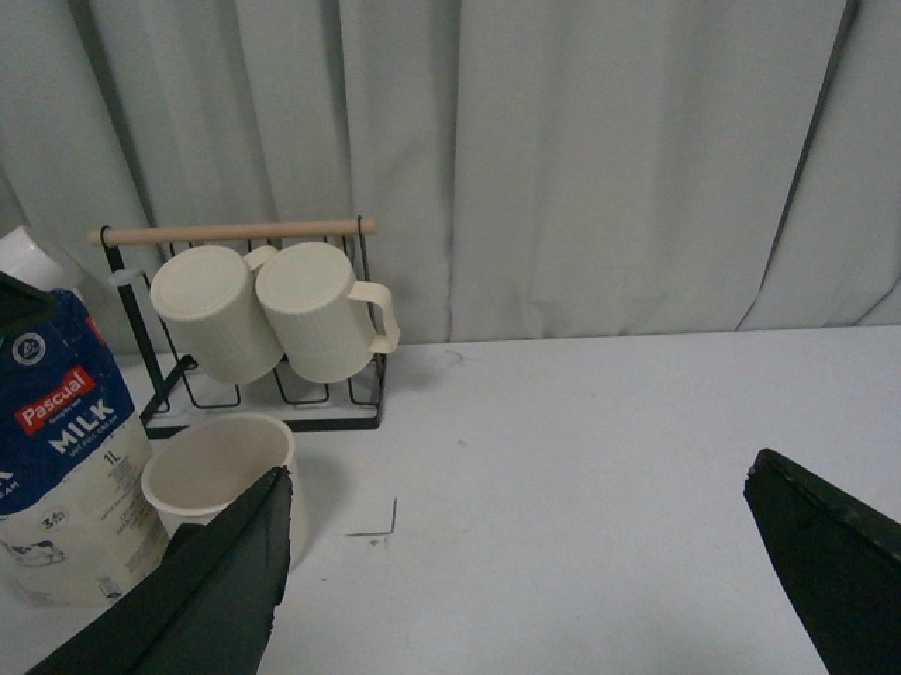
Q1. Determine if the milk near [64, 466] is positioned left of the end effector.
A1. yes

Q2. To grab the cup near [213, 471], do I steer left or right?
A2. left

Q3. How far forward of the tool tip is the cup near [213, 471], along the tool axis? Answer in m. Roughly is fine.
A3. about 0.23 meters

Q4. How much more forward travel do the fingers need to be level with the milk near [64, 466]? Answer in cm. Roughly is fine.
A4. about 15 centimeters

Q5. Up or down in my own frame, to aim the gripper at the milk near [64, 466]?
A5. down

